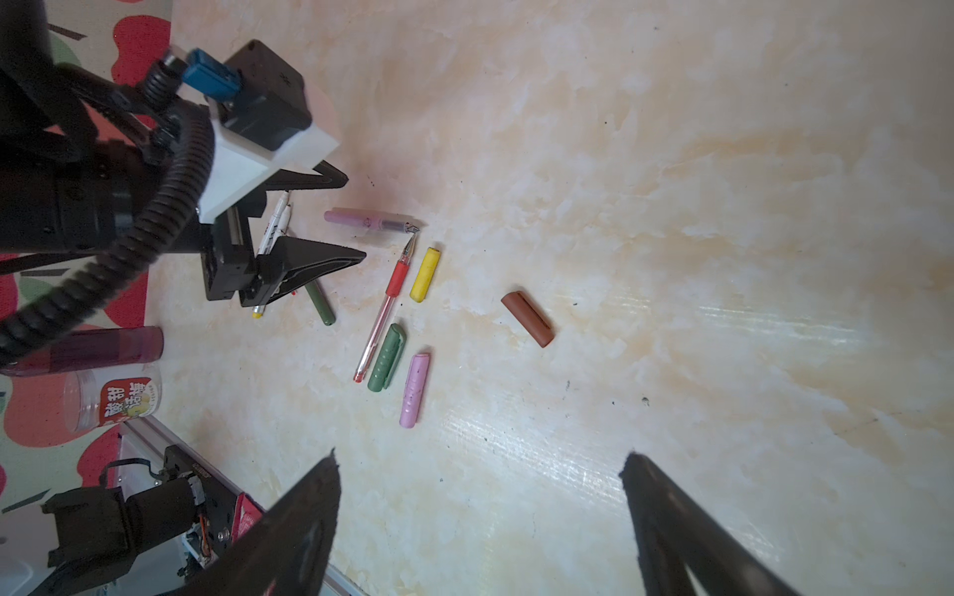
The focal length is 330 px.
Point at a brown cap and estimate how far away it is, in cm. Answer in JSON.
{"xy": [515, 301], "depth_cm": 22.9}
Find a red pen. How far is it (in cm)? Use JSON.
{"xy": [402, 265], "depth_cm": 28.2}
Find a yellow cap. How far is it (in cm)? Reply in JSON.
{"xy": [432, 257], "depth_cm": 26.5}
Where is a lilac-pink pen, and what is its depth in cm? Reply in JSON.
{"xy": [422, 358], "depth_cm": 26.7}
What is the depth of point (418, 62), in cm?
28.9
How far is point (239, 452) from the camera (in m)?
0.41
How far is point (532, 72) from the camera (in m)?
0.24
